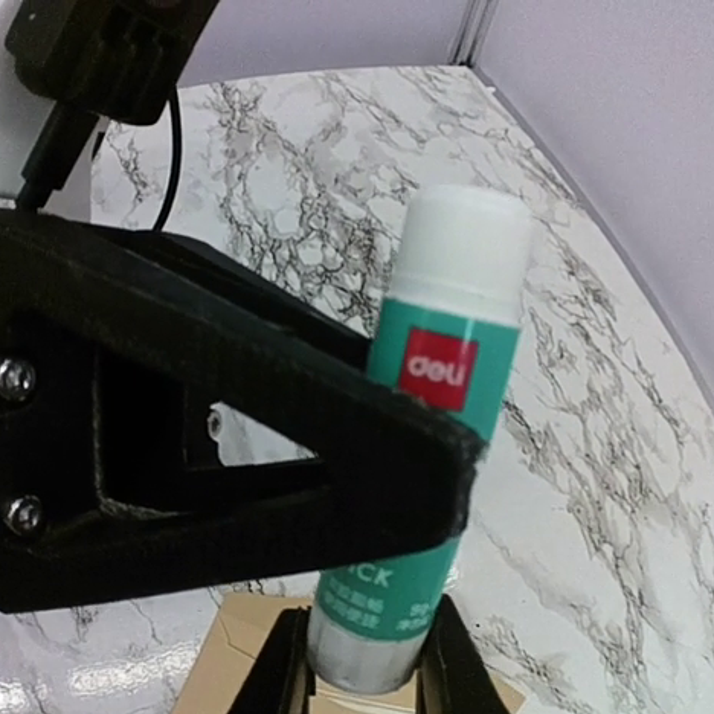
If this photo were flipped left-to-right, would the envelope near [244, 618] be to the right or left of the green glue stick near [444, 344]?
right
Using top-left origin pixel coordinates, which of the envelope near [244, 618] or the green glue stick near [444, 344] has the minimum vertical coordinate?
the green glue stick
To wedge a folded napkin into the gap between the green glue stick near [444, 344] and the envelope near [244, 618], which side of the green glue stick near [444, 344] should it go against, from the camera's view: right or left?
left
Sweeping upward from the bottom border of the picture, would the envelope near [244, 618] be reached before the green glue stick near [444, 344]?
yes
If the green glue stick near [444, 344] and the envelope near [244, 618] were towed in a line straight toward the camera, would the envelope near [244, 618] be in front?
no
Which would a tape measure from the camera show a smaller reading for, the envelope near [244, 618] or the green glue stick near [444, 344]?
the green glue stick
